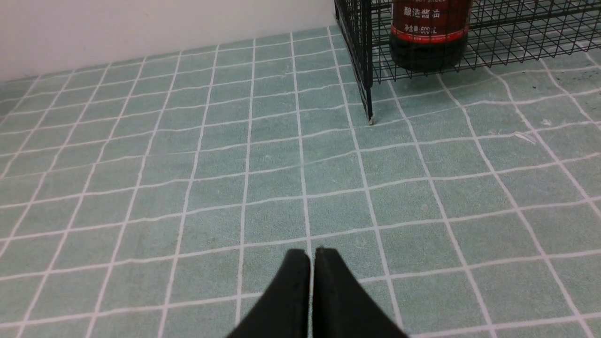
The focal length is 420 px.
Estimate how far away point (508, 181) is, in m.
0.30
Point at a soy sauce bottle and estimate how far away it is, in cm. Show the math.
Pixel: (430, 21)
Endpoints: (390, 35), (467, 35)
Apparent span = 467 - 390 = 77 px
Physical span ~ 6.5 cm
Distance from the camera = focal length * physical span / apparent span = 420 * 6.5 / 77 = 35.5 cm
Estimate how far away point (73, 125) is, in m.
0.43
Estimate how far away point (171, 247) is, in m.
0.30
